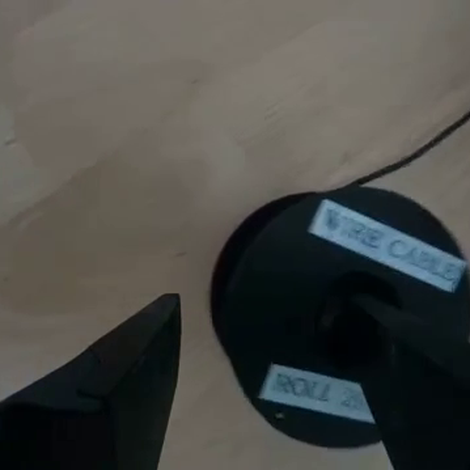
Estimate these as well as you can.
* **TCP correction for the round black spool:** 0.3 inches to the right; 0.3 inches up
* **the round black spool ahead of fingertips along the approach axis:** 0.3 inches
